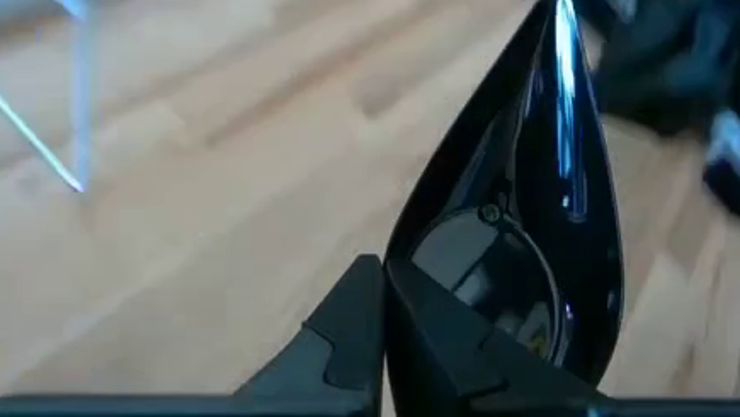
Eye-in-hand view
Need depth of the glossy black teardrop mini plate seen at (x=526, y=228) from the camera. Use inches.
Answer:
4.9 in
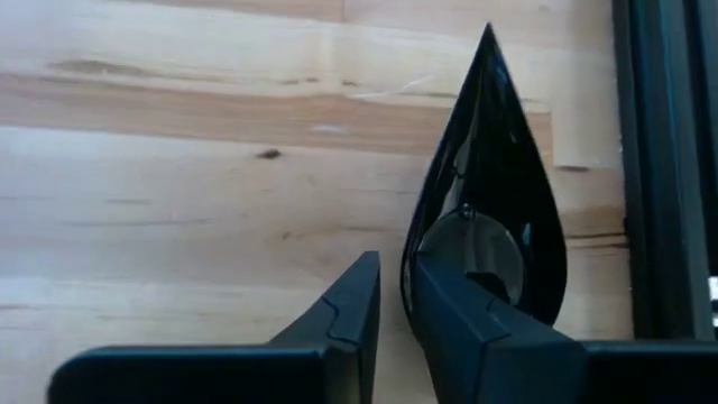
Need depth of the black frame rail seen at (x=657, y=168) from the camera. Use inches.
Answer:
4.7 in
